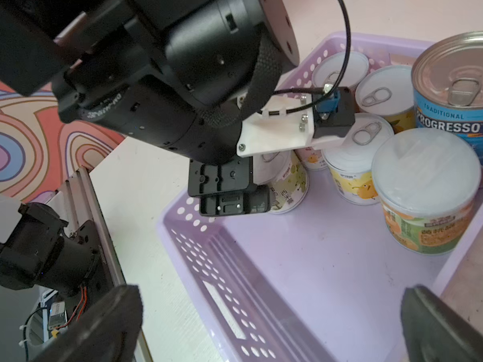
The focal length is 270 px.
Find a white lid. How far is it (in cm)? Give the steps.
Location: (426, 169)
Edge pixels: (424, 217), (428, 128)
Size in pixels = √((428 − 424)² + (217 − 128)²) = 89 px
Physical size ≈ 7.5 cm
Depth = focal length × physical size / size in pixels = 270 × 7.5 / 89 = 22.8 cm
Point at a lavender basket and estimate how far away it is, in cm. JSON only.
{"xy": [295, 281], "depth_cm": 29.1}
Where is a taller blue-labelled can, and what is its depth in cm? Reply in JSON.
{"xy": [477, 72], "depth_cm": 22.2}
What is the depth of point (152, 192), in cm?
48.2
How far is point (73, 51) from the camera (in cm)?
12.9
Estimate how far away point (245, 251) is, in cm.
33.7
